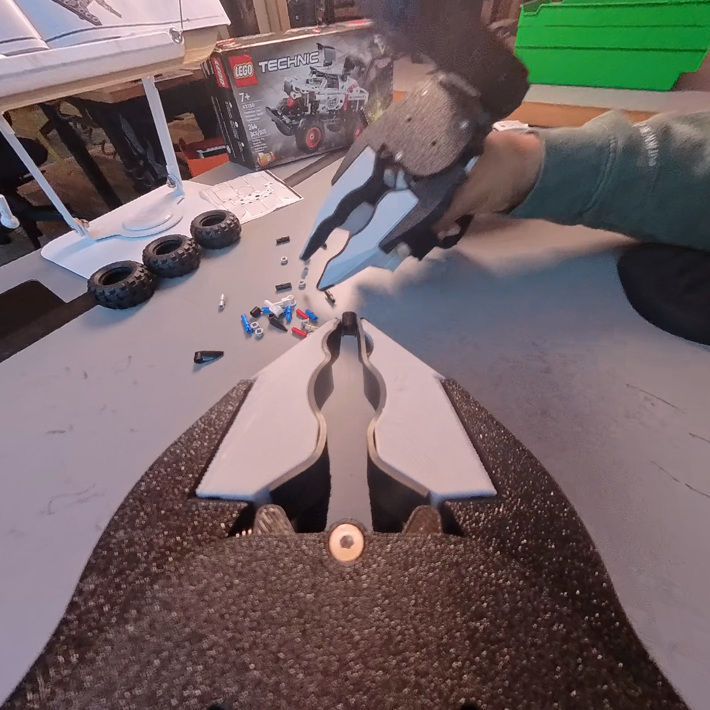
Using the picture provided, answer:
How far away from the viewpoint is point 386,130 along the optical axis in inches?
8.52

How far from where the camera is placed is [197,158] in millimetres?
1772

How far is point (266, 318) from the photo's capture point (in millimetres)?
276

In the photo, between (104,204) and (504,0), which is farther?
(504,0)

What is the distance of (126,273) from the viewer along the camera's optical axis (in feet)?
1.00

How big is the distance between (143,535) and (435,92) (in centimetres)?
26.9

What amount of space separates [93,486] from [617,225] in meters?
0.43

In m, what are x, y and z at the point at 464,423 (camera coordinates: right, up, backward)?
(0.030, -0.019, -0.081)

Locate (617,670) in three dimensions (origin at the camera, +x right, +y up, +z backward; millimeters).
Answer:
(35, -42, -39)

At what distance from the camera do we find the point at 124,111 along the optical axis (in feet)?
5.02

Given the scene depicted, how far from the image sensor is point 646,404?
200 millimetres

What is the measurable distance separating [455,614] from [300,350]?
3.37 inches

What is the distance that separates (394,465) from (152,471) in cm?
5.9

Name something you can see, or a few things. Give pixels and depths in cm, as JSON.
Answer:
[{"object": "grey table", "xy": [115, 442], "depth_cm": 20.8}, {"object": "stand", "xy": [115, 226], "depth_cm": 38.9}, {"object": "green sleeve", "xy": [622, 180], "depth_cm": 22.0}, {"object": "sticker sheet", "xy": [249, 196], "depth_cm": 42.5}, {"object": "green bin", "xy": [614, 42], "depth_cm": 49.2}]

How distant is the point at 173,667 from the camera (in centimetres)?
3.9

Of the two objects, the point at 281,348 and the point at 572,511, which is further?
the point at 281,348

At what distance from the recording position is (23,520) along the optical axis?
0.589 ft

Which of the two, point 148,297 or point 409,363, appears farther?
point 148,297
